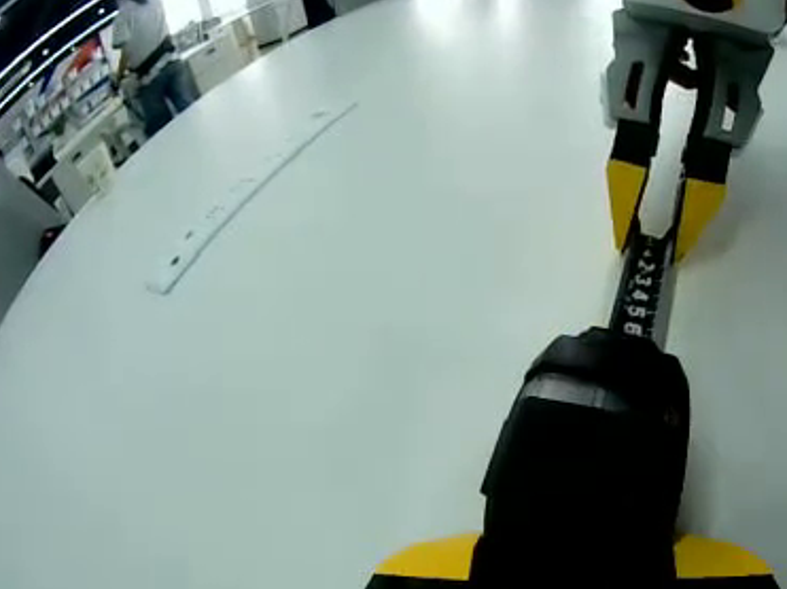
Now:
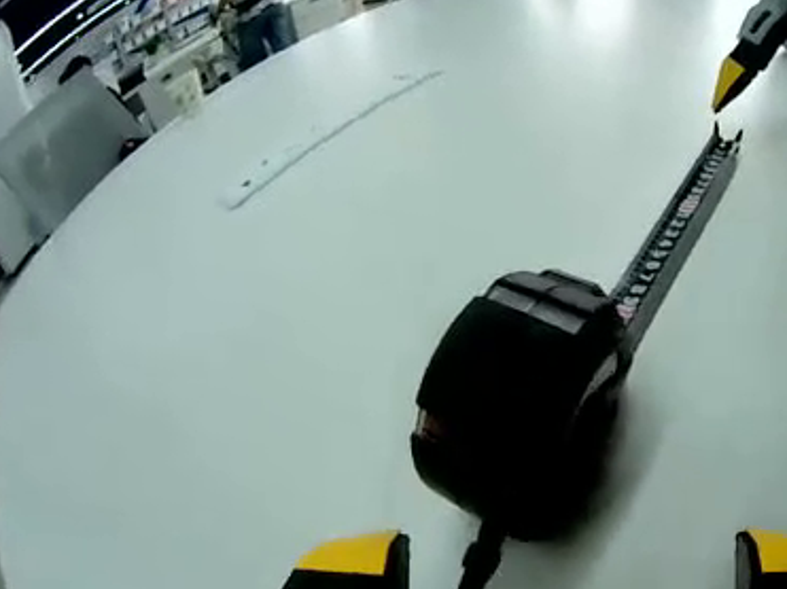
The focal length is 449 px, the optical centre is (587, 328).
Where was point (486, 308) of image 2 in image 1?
[542, 407]
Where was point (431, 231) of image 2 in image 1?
[390, 287]
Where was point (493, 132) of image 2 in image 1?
[429, 163]
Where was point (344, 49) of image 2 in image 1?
[250, 97]
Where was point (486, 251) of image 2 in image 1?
[457, 299]
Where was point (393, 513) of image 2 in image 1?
out of view
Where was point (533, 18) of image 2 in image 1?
[435, 35]
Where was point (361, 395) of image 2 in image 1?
[363, 493]
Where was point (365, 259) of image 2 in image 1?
[324, 332]
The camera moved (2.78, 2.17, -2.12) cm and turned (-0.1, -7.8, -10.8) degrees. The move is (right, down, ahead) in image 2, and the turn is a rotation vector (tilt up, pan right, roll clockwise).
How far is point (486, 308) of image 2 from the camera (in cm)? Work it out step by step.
In image 1: (542, 407)
Lens distortion: small
Corrected for the turn = (542, 407) rotated by (0.1, 7.8, 10.8) degrees = (589, 402)
Shift in x = 589 - 486 = 103 px
Pixels from centre = 589 - 587 = 2 px
Depth = (focal length * move right - pixels from centre * move ahead) / shift = (449 * 2.78 - 2 * (-2.12)) / 103 = (1248.22 - (-4.24)) / 103 = 1252.46 / 103 = 12.2 cm
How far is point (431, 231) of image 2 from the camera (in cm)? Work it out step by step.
In image 1: (390, 287)
Lens distortion: too large to triangulate
Estimated depth: about 27.9 cm
